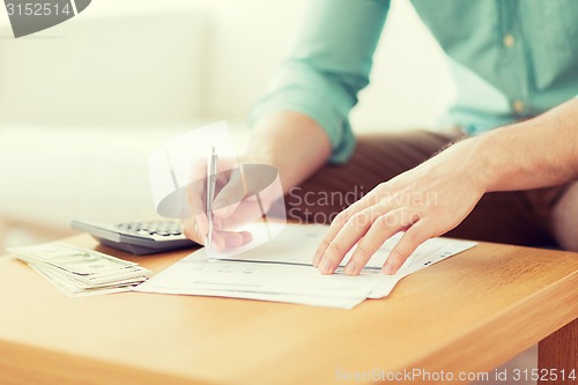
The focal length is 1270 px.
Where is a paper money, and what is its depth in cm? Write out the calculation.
Position in the image: (81, 268)
Edge pixels: (9, 250), (143, 281)
Span in pixels = sqrt((143 - 9)^2 + (281 - 250)^2) = 138 px
True span ≈ 15.1 cm
Distance = focal length * true span / span in pixels = 1270 * 15.1 / 138 = 139.0 cm
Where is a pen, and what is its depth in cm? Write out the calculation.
Position in the image: (210, 193)
Edge pixels: (208, 247), (213, 147)
Span in pixels = sqrt((213 - 208)^2 + (247 - 147)^2) = 100 px
True span ≈ 11.3 cm
Distance = focal length * true span / span in pixels = 1270 * 11.3 / 100 = 143.5 cm
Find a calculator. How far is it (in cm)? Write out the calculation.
Position in the image: (138, 235)
Edge pixels: (72, 227), (198, 244)
Span in pixels = sqrt((198 - 72)^2 + (244 - 227)^2) = 127 px
True span ≈ 15.1 cm
Distance = focal length * true span / span in pixels = 1270 * 15.1 / 127 = 151.0 cm
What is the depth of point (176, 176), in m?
1.536
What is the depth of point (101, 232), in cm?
152.6
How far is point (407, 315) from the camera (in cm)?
121.8
